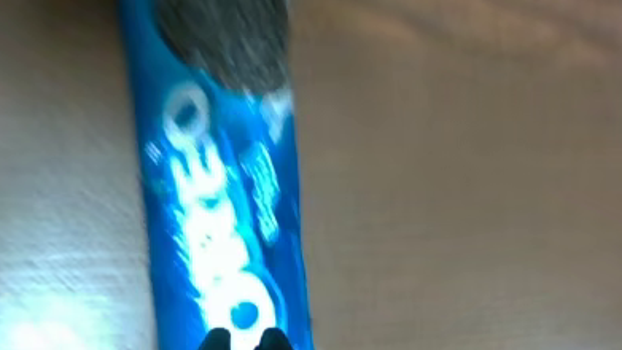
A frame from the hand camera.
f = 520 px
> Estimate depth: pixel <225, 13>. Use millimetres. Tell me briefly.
Relative to the camera, pixel <225, 13> sits at a depth of 129 mm.
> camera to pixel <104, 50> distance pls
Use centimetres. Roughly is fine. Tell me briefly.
Looking through the camera, pixel <104, 50> is about 15 cm away.
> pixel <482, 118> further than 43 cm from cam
no
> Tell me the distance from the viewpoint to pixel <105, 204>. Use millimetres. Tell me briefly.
The camera is separated from pixel <105, 204> by 161 mm.
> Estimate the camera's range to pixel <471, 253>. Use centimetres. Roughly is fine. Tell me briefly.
The distance between the lens and pixel <471, 253> is 24 cm.
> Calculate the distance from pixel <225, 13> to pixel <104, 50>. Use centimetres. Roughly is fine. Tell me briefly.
The straight-line distance between pixel <225, 13> and pixel <104, 50> is 5 cm.
